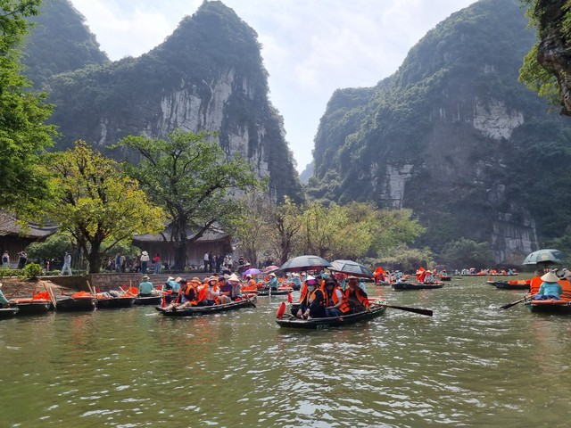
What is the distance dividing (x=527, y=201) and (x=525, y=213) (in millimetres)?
2377

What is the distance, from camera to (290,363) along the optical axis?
820 cm

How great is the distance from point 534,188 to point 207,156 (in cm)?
7019

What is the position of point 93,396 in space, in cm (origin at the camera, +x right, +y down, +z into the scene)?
(-288, 273, 619)

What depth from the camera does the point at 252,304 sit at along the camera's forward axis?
18000mm

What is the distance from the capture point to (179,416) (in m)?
5.34

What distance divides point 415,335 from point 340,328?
7.15 ft

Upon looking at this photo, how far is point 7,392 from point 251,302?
478 inches

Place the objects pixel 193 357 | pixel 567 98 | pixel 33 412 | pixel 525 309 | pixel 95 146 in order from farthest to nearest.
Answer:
pixel 95 146
pixel 567 98
pixel 525 309
pixel 193 357
pixel 33 412

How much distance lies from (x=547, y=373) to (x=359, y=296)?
22.2ft

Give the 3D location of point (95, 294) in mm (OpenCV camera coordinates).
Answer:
(-8252, 3498, 17906)

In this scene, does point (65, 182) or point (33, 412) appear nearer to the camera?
point (33, 412)

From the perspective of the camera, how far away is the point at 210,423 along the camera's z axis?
512 cm

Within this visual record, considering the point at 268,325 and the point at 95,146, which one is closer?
the point at 268,325

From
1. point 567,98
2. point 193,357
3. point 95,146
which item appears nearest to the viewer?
point 193,357

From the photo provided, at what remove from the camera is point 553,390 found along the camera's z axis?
617 cm

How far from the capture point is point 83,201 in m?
20.0

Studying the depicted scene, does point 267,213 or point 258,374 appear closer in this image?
point 258,374

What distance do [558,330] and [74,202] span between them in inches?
866

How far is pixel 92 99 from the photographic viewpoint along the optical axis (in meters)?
68.8

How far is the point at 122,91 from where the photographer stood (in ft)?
234

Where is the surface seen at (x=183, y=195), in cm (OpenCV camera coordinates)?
(-733, -131, 2964)

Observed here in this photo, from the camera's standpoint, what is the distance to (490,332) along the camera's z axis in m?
11.2
